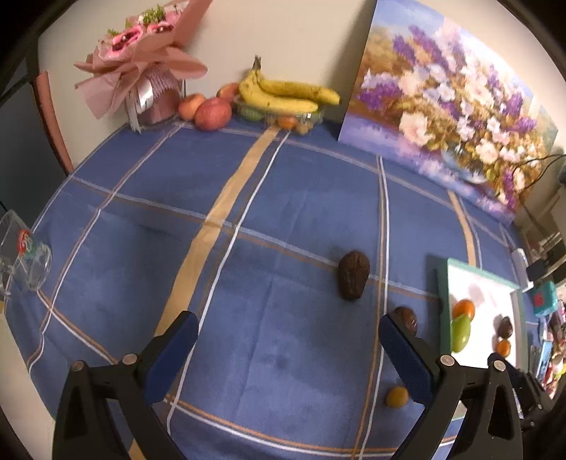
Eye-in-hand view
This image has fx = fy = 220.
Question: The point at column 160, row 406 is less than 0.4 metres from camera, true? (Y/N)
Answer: Y

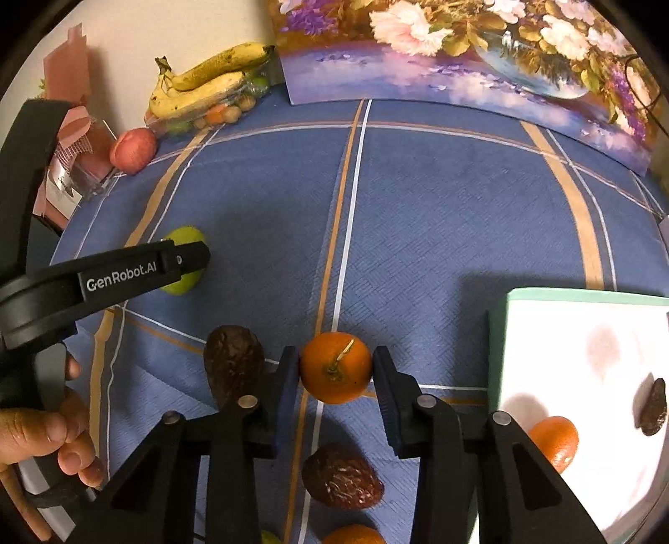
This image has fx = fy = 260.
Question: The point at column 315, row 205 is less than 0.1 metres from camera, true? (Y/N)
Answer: N

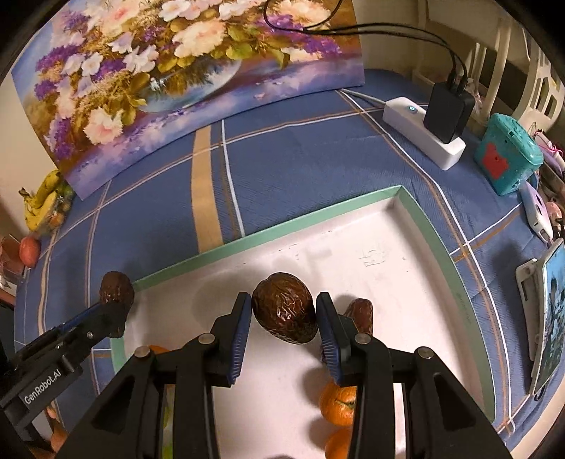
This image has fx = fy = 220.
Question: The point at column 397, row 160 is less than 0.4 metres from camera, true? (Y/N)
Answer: Y

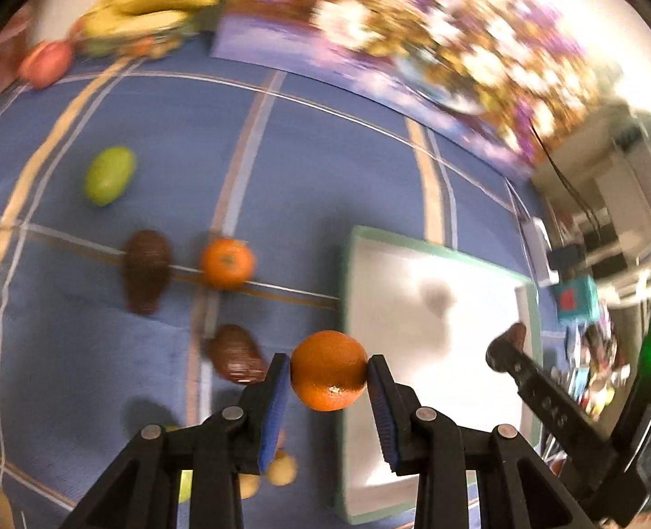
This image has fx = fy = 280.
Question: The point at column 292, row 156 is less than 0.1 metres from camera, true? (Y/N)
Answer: N

